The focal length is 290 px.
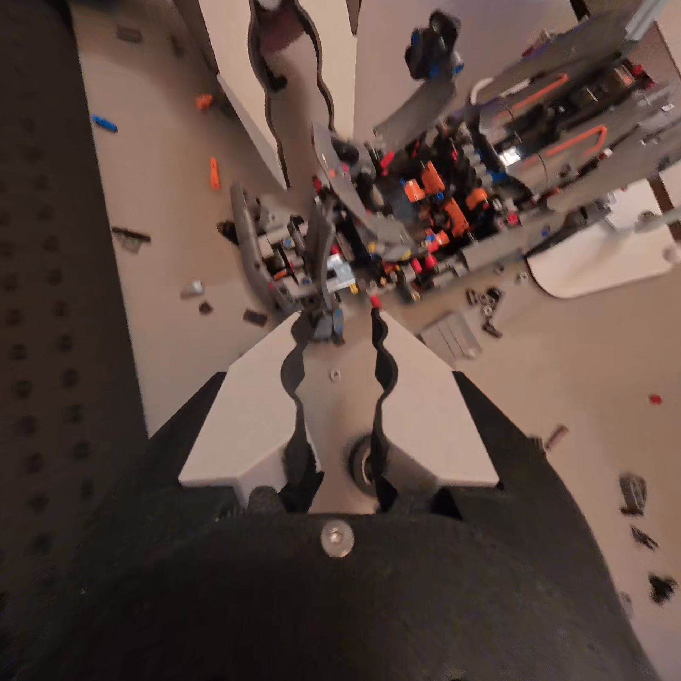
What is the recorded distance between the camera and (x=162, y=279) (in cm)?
20.7

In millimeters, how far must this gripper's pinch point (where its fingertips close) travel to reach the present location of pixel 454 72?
155

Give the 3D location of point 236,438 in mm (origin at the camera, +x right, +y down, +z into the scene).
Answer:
(-26, 24, 71)

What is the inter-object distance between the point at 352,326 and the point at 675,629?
34.3cm

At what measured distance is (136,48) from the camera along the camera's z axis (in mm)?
232

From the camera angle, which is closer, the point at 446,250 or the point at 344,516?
the point at 344,516

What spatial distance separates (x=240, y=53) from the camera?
0.508 ft

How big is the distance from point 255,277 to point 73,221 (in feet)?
0.40

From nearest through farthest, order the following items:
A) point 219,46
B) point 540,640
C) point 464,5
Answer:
point 540,640 < point 219,46 < point 464,5

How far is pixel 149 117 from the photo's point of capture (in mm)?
225

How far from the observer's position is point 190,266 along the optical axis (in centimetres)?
21.1

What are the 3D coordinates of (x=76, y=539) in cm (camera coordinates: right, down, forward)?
(-14.5, 10.9, 15.7)

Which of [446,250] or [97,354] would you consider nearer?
[97,354]

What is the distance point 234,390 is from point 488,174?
8.08 inches

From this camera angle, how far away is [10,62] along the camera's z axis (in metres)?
0.19

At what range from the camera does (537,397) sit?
237 mm

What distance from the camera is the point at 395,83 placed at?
0.880ft

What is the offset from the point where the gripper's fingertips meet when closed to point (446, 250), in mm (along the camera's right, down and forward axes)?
(81, -54, 66)

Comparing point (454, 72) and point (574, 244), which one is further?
point (574, 244)

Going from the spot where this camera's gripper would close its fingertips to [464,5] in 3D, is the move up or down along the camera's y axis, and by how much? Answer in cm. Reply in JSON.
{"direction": "up", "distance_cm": 33.5}

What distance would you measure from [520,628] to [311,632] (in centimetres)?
3.0

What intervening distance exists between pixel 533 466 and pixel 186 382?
7.90 inches

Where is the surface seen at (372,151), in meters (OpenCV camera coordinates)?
(0.023, -0.134, 0.203)

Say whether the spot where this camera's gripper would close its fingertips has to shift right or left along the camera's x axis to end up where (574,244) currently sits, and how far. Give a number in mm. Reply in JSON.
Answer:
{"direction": "right", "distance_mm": 216}

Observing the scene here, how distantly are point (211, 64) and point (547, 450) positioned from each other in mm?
345

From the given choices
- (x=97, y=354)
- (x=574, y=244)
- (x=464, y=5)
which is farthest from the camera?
(x=464, y=5)

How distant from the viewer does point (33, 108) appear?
0.19 meters
